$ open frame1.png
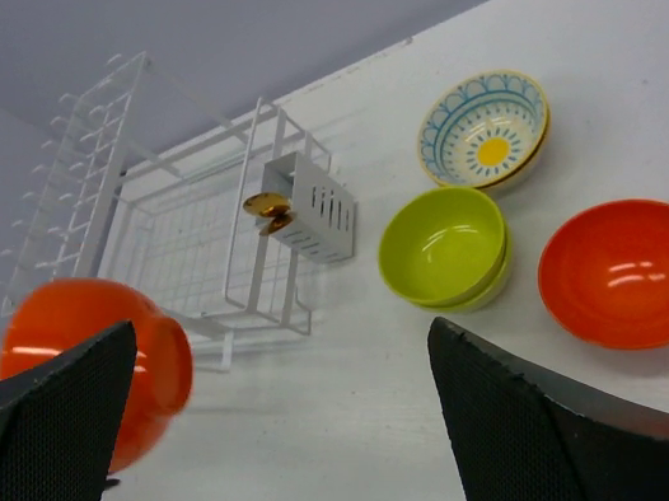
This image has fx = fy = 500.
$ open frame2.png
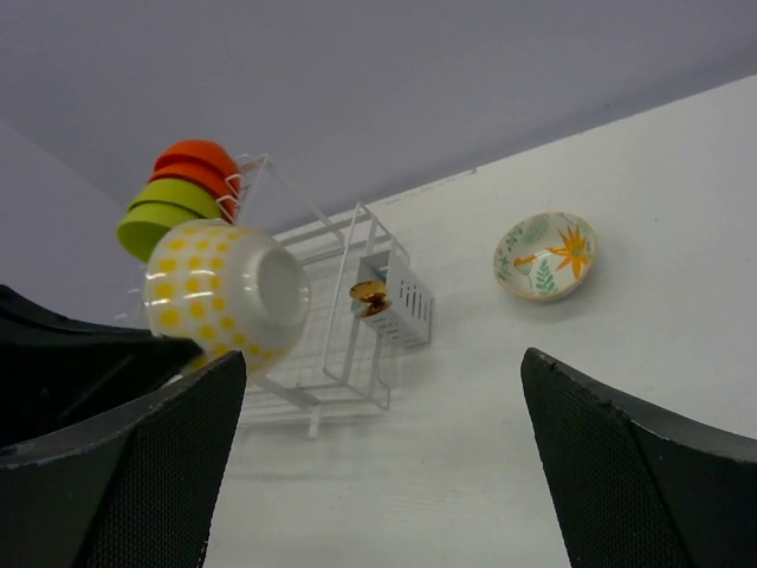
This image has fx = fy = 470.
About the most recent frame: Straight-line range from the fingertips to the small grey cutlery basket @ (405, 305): 432 mm.
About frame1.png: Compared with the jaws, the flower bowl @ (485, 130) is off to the right.
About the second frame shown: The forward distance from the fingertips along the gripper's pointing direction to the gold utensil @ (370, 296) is 233 mm.
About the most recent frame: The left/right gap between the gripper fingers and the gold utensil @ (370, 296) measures 17 mm left.
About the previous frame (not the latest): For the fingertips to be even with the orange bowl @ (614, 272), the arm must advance 153 mm.
